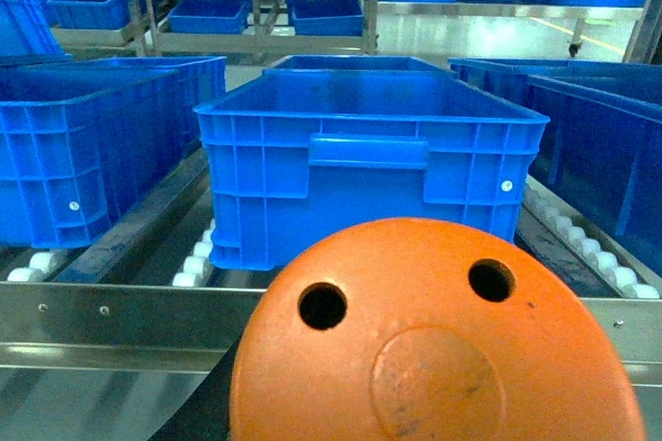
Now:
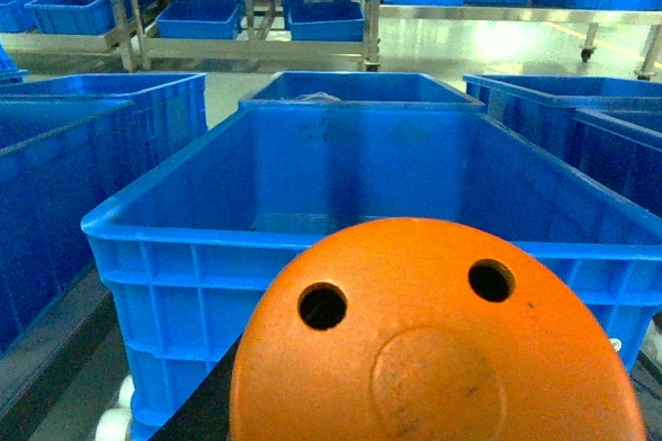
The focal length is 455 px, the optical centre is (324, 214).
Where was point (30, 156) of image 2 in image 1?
[123, 97]
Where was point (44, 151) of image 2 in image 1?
[129, 95]
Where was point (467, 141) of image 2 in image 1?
[442, 99]
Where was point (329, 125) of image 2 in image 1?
[334, 87]
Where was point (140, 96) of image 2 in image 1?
[181, 67]
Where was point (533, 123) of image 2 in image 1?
[497, 88]
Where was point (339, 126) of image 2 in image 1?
[342, 88]
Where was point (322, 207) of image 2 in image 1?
hidden
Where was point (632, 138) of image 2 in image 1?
[561, 91]
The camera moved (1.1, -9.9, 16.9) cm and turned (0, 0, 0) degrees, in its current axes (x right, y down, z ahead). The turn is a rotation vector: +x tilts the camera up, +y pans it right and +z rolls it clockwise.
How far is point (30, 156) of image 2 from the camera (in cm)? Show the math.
Same point in image 1: (123, 97)
Lens distortion: small
With the camera's turn undone = (123, 97) rotated by (0, 0, 0) degrees = (123, 97)
Parallax in x = 123 - 30 = 93 px
Pixels from centre = 123 - 324 = -201 px
Depth = (focal length * move right - pixels from centre * move ahead) / parallax = (455 * 1.1 - (-201) * 16.9) / 93 = (500.5 - (-3396.9)) / 93 = 3897.4 / 93 = 41.9 cm
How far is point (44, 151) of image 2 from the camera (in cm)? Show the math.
Same point in image 1: (129, 95)
Lens distortion: small
With the camera's turn undone = (129, 95) rotated by (0, 0, 0) degrees = (129, 95)
Parallax in x = 129 - 44 = 85 px
Pixels from centre = 129 - 324 = -195 px
Depth = (focal length * move right - pixels from centre * move ahead) / parallax = (455 * 1.1 - (-195) * 16.9) / 85 = (500.5 - (-3295.5)) / 85 = 3796 / 85 = 44.7 cm
